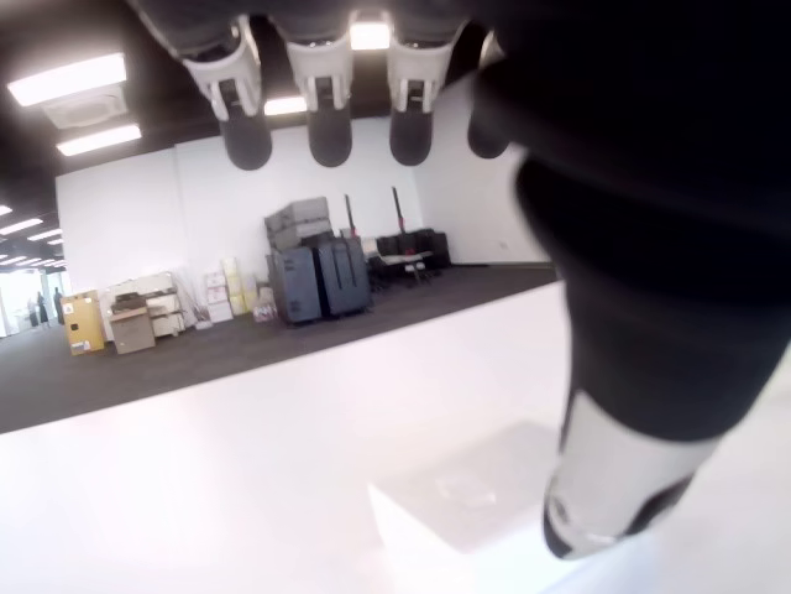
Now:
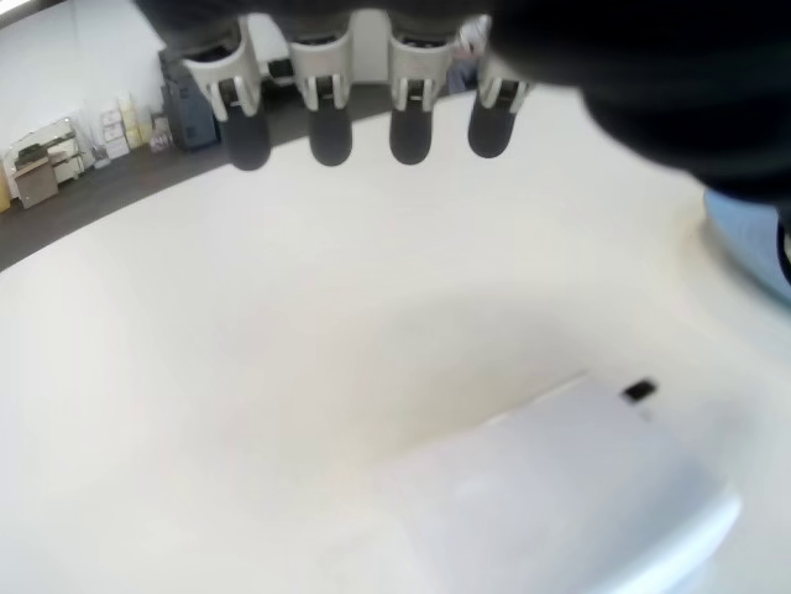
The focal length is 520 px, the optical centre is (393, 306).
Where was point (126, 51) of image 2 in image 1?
[231, 212]
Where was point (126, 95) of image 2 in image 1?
[231, 260]
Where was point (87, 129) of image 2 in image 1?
[189, 287]
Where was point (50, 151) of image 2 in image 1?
[149, 303]
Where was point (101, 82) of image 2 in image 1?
[205, 241]
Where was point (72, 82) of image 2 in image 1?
[174, 235]
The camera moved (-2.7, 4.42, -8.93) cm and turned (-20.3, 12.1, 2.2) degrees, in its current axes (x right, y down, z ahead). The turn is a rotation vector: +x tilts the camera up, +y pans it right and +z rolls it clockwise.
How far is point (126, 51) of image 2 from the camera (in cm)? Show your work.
In image 1: (231, 212)
Lens distortion: too large to triangulate
Estimated depth ~ 406.2 cm
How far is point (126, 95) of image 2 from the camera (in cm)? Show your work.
In image 1: (231, 260)
Lens distortion: too large to triangulate
Estimated depth ~ 428.5 cm
